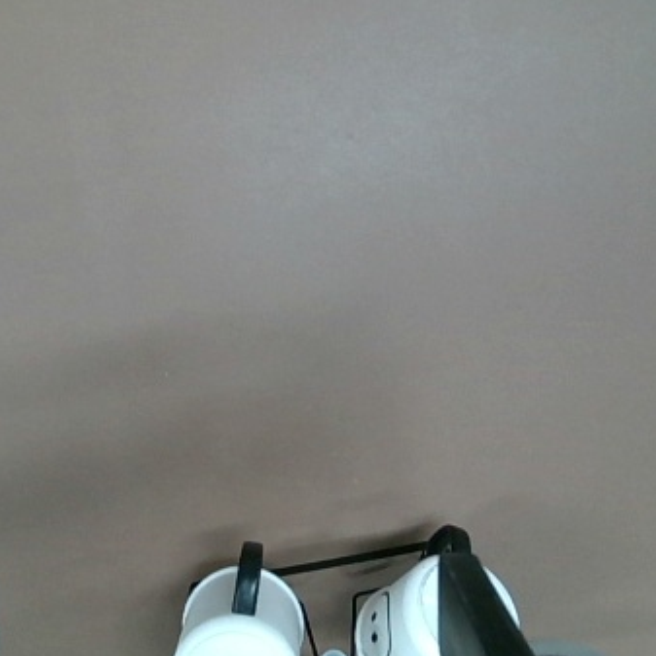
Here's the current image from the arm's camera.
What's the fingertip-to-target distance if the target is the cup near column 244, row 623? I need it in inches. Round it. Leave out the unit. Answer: 15
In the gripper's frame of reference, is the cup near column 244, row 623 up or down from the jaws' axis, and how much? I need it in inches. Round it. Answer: down 8
